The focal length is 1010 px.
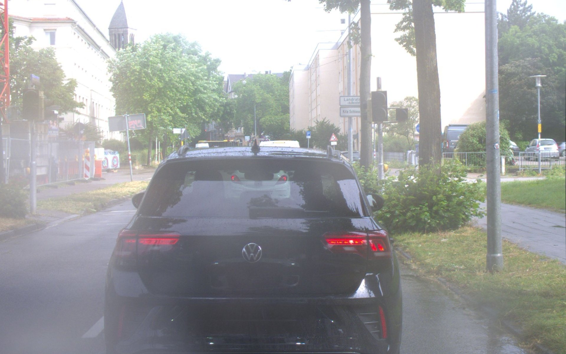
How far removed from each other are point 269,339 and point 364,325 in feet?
1.76

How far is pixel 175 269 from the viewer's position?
554 centimetres

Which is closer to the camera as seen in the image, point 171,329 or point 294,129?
point 171,329

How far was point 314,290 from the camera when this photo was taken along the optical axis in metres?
5.49

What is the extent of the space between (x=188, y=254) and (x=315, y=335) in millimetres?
807

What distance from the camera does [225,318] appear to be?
5393mm

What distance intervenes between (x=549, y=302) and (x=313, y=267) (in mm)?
4763

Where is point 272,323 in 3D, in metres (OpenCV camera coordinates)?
(-0.05, 0.80, 5.42)

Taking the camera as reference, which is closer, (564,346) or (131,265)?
(131,265)

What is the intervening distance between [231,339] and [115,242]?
826 millimetres

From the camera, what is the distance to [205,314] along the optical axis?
5510mm

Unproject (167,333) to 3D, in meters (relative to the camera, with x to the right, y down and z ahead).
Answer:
(-0.62, 0.86, 5.50)

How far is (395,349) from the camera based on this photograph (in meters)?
5.59

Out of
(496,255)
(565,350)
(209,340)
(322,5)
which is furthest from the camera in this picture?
(322,5)

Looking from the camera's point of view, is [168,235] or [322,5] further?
[322,5]

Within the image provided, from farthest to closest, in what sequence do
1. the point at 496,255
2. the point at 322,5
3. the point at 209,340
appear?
1. the point at 322,5
2. the point at 496,255
3. the point at 209,340

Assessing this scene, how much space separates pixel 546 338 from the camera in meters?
7.84

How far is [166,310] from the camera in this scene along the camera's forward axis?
5.40 m

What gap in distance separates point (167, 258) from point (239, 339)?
59 cm

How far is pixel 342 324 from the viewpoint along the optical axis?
552 cm

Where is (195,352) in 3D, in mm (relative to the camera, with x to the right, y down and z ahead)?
(-454, 941, 5353)

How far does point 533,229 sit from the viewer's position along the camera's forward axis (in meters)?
17.6

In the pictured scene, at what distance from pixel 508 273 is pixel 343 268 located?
6909mm
